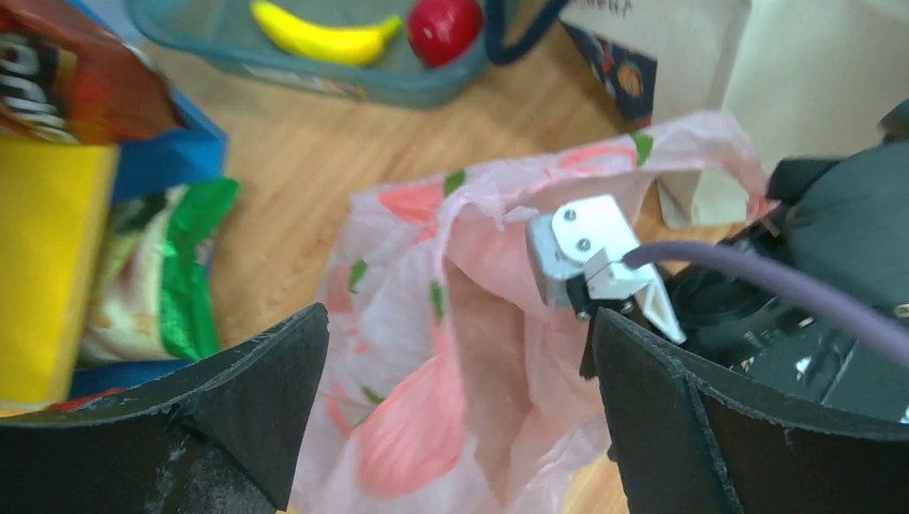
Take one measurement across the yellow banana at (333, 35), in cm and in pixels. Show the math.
Actual size: about 13.4 cm
Endpoints: (260, 27), (387, 42)
Apparent size = sqrt((387 - 260)^2 + (42 - 27)^2) = 128 px
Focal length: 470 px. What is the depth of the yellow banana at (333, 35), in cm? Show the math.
Distance from the camera = focal length * actual size / apparent size = 470 * 13.4 / 128 = 49.2 cm
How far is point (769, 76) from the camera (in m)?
0.29
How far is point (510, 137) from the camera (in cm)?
45.8
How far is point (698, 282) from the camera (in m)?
0.23
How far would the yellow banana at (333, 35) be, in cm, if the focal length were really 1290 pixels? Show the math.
Distance from the camera = focal length * actual size / apparent size = 1290 * 13.4 / 128 = 135.0 cm
